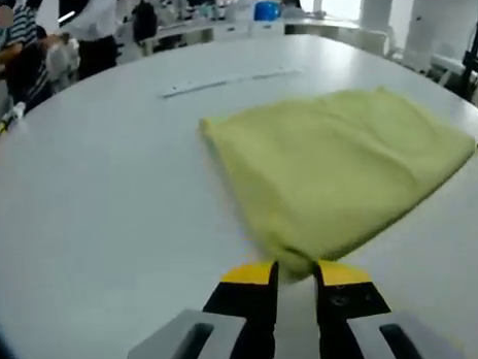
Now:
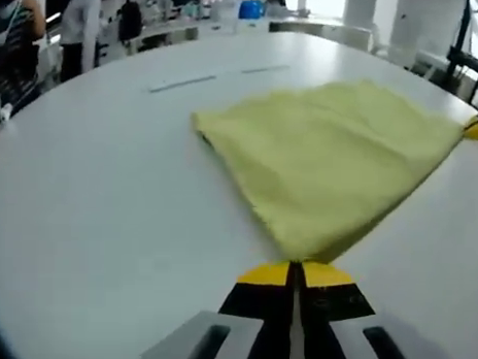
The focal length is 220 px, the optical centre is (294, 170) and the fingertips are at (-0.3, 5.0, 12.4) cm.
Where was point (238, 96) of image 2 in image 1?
[250, 103]
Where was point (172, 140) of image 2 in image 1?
[180, 147]
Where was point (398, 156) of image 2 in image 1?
[405, 168]
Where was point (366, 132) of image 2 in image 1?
[374, 142]
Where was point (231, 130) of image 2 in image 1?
[240, 138]
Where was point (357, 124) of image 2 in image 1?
[367, 133]
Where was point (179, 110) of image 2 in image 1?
[189, 117]
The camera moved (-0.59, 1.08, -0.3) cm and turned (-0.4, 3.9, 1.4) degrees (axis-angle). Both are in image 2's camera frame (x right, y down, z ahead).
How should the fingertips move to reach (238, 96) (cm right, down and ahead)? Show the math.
Match in image 1: (250, 103)
Lens distortion: small
Without the rotation = (250, 103) rotated by (0.4, -3.9, -1.4) degrees = (232, 102)
Disparity in x = 232 − 238 = -6 px, too small to triangulate
Estimated depth ≈ 30.4 cm
Right of the camera ≈ -8.2 cm
Down from the camera ≈ -10.9 cm
From the fingertips = (right, down, depth) − fingertips = (-8.2, -10.9, 30.4) − (-0.3, 5.0, 12.4) = (-7.9, -15.9, 18.0) cm
Between the fingers? no
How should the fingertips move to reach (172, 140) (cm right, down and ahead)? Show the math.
Match in image 1: (180, 147)
Lens distortion: too large to triangulate
Estimated depth ≈ 21.1 cm
Right of the camera ≈ -13.2 cm
Down from the camera ≈ -3.2 cm
From the fingertips = (right, down, depth) − fingertips = (-13.2, -3.2, 21.1) − (-0.3, 5.0, 12.4) = (-12.9, -8.2, 8.7) cm
Between the fingers? no
